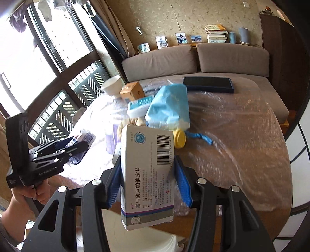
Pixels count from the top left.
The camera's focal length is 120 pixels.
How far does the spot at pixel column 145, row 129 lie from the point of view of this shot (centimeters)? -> about 10.4 centimeters
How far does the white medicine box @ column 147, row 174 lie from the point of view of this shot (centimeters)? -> about 9.5 centimeters
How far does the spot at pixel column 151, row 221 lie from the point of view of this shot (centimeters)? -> about 8.5 centimeters
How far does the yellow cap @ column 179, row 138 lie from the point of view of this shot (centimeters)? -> about 20.7 centimeters
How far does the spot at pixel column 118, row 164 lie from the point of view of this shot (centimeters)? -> about 9.6 centimeters
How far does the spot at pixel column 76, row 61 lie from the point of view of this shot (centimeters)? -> about 99.7 centimeters
